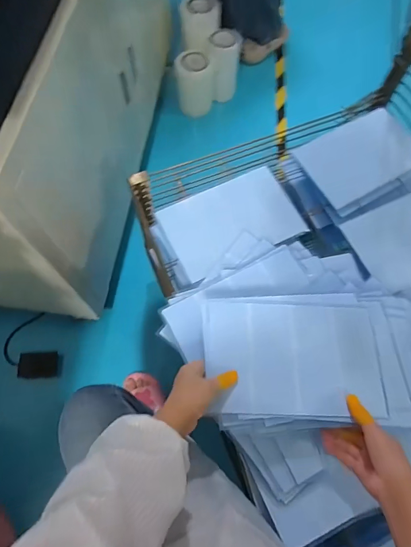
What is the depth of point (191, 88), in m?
1.283
